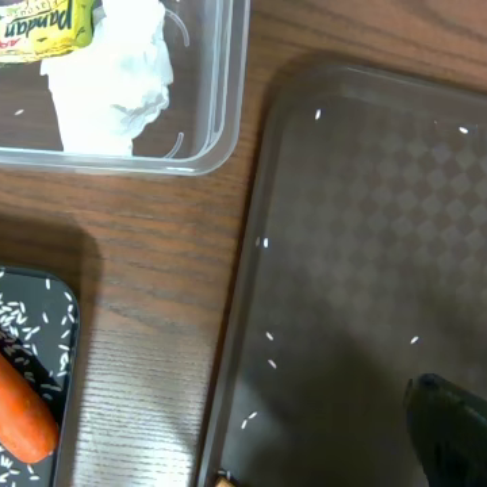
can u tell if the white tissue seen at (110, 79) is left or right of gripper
Left.
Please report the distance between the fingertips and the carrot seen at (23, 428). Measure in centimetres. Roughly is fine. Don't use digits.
Nineteen centimetres.
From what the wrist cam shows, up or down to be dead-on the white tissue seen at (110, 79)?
Up.
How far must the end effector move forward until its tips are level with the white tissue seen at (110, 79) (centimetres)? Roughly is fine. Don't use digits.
Nineteen centimetres.
